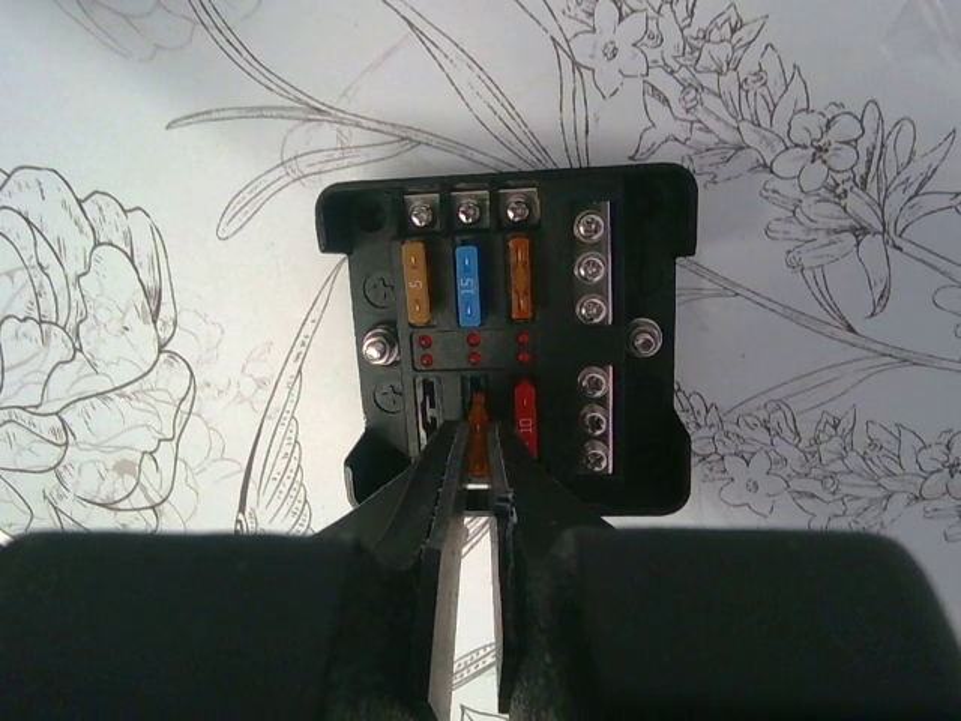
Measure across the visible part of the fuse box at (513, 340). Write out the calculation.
True size: about 7.9 cm
Edge pixels: (356, 340), (673, 340)
Size in pixels = 673 - 356 = 317 px
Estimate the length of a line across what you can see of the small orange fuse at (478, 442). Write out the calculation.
True size: about 2.1 cm
Edge pixels: (478, 392), (478, 476)
Size in pixels = 476 - 392 = 84 px
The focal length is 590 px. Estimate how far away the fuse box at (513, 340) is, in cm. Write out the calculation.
Depth = focal length * true size / size in pixels = 590 * 7.9 / 317 = 14.7 cm
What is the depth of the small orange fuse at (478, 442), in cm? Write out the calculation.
Depth = focal length * true size / size in pixels = 590 * 2.1 / 84 = 14.8 cm
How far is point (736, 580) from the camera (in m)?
0.033
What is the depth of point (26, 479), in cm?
20.2
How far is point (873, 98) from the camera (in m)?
0.152
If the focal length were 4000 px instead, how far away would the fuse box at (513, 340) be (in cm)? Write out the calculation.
Depth = focal length * true size / size in pixels = 4000 * 7.9 / 317 = 99.7 cm
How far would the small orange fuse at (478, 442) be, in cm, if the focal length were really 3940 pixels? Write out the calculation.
Depth = focal length * true size / size in pixels = 3940 * 2.1 / 84 = 98.5 cm
